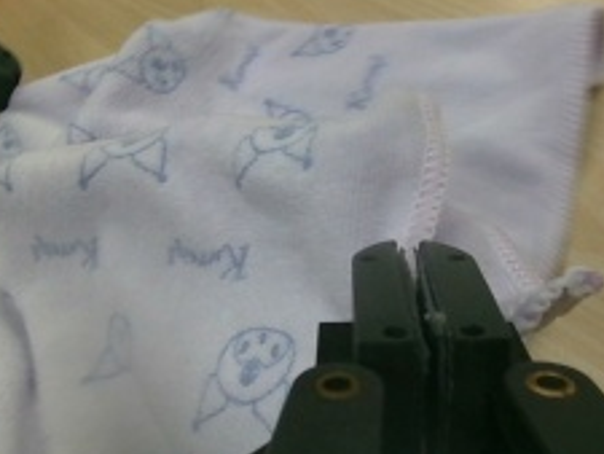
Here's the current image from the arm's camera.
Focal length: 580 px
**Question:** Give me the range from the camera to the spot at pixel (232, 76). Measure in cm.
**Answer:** around 24.2 cm

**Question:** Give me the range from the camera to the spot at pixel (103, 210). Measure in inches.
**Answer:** around 7.8 in

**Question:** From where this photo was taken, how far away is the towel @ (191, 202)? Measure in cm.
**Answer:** around 18.7 cm

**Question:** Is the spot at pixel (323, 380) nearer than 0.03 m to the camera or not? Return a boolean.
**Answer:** false

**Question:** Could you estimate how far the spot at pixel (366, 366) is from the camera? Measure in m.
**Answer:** around 0.078 m

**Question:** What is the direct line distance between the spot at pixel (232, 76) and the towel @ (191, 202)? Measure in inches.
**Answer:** around 3.0 in

